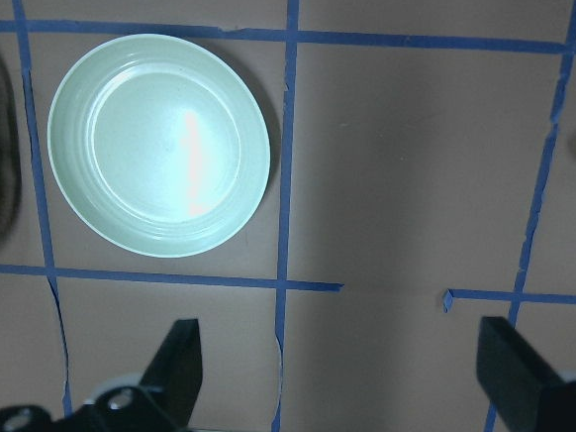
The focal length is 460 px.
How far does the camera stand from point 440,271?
0.454 meters

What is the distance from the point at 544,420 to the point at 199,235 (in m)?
0.376

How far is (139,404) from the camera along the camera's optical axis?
99mm

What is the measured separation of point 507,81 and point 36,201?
1.486 feet

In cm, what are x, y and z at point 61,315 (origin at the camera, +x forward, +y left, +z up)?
(49.8, 23.9, -10.5)

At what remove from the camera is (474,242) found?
44.3 cm

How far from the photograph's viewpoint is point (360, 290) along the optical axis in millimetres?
466

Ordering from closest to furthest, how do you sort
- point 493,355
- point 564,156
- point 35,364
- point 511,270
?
point 493,355 → point 564,156 → point 511,270 → point 35,364

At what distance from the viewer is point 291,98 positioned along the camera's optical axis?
16.27 inches

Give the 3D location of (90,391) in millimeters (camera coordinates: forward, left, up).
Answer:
(527, 222, -198)

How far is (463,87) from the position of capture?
0.401 m

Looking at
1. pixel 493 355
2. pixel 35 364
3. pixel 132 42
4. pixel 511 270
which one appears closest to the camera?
pixel 493 355

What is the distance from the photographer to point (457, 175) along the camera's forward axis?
0.424m

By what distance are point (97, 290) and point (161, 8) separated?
283mm

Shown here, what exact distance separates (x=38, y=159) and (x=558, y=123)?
18.93 inches

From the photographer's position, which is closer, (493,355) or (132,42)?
(493,355)

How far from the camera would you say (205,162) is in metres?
0.429

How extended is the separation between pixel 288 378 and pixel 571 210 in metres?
0.333

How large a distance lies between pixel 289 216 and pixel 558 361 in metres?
0.324

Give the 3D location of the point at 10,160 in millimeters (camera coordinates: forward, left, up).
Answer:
(448, 264, 53)

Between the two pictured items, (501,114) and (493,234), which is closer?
(501,114)

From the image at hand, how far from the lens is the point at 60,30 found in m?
0.409

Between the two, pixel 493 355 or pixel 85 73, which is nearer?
pixel 493 355
